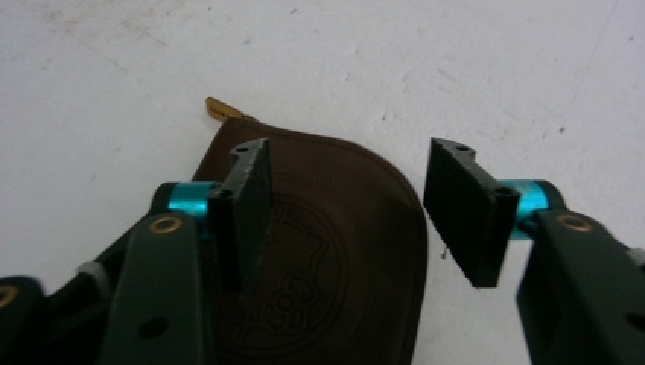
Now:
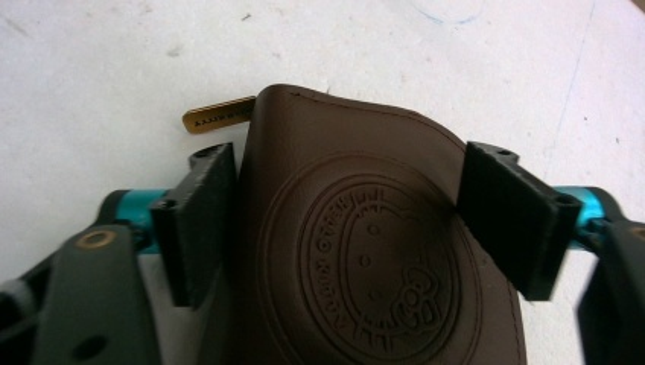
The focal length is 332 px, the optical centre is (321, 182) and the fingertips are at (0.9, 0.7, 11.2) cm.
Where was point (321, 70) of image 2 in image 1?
[351, 36]
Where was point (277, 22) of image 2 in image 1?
[315, 10]
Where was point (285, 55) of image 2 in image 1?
[322, 31]
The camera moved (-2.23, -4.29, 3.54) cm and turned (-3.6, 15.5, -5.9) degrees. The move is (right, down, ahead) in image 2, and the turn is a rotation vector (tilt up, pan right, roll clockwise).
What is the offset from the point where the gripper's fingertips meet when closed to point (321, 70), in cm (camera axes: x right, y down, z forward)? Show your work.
Same point in image 1: (351, 36)
Lens distortion: small
Corrected for the turn = (351, 36) rotated by (3.6, -15.5, 5.9) degrees = (277, 9)
Parallax in y = 9 - 70 = -61 px
Pixels from centre = 9 - 182 = -173 px
Depth = (focal length * move down - pixels from centre * move ahead) / parallax = (332 * (-4.29) - (-173) * 3.54) / (-61) = (-1424.28 - (-612.42)) / (-61) = -811.86 / (-61) = 13.3 cm
Right of the camera = (x - centre x) * depth / focal length = (321 - 321) * 13.3 / 332 = 0.0 cm
Down from the camera = (y - centre y) * depth / focal length = (70 - 182) * 13.3 / 332 = -4.5 cm
Offset = (right, down, depth) - fingertips = (0.0, -4.5, 13.3) - (0.9, 0.7, 11.2) = (-0.9, -5.2, 2.1) cm
Between the fingers? no
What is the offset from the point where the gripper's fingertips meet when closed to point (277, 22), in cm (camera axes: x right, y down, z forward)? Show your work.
Same point in image 1: (315, 10)
Lens distortion: small
Corrected for the turn = (315, 10) rotated by (3.6, -15.5, 5.9) degrees = (241, -29)
Parallax in y = -29 - 22 = -51 px
Pixels from centre = -29 - 182 = -211 px
Depth = (focal length * move down - pixels from centre * move ahead) / parallax = (332 * (-4.29) - (-211) * 3.54) / (-51) = (-1424.28 - (-746.94)) / (-51) = -677.34 / (-51) = 13.3 cm
Right of the camera = (x - centre x) * depth / focal length = (277 - 321) * 13.3 / 332 = -1.8 cm
Down from the camera = (y - centre y) * depth / focal length = (22 - 182) * 13.3 / 332 = -6.4 cm
Offset = (right, down, depth) - fingertips = (-1.8, -6.4, 13.3) - (0.9, 0.7, 11.2) = (-2.7, -7.1, 2.1) cm
Between the fingers? no
